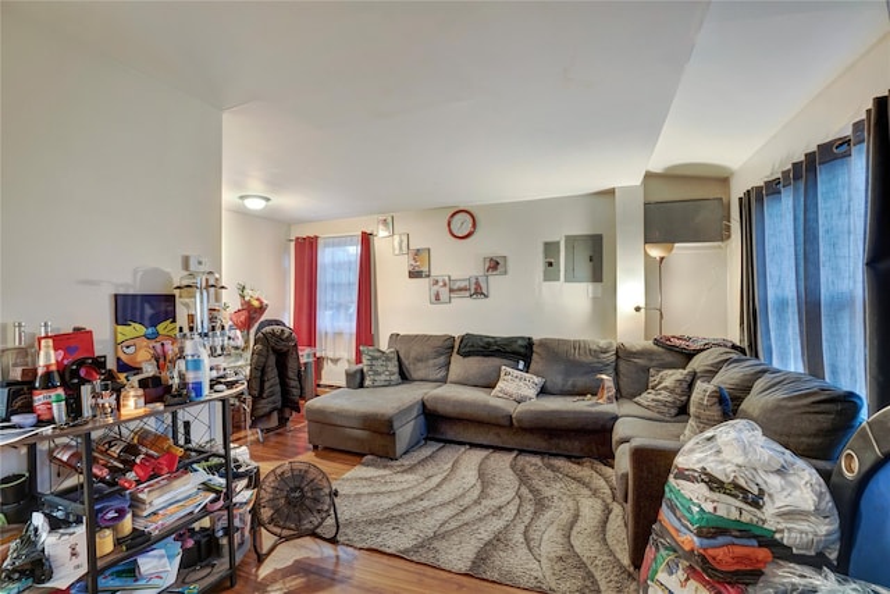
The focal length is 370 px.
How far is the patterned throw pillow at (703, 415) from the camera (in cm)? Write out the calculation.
Edge pixels: (724, 389), (683, 443)
Real size ≈ 35.7 cm
Size in pixels = sqrt((724 - 683)^2 + (443 - 389)^2) = 68 px
Distance from the camera = focal length * real size / size in pixels = 370 * 35.7 / 68 = 194.3 cm
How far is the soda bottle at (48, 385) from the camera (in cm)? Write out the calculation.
Edge pixels: (48, 336), (48, 422)
Real size ≈ 27.9 cm
Size in pixels = 422 - 336 = 86 px
Distance from the camera = focal length * real size / size in pixels = 370 * 27.9 / 86 = 120.0 cm
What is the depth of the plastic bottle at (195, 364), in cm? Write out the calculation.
Edge pixels: (195, 335), (198, 400)
Real size ≈ 26.6 cm
Size in pixels = sqrt((198 - 195)^2 + (400 - 335)^2) = 65 px
Distance from the camera = focal length * real size / size in pixels = 370 * 26.6 / 65 = 151.4 cm
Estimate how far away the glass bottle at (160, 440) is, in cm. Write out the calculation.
Edge pixels: (132, 432), (183, 453)
Real size ≈ 22.2 cm
Size in pixels = sqrt((183 - 132)^2 + (453 - 432)^2) = 55 px
Distance from the camera = focal length * real size / size in pixels = 370 * 22.2 / 55 = 149.3 cm
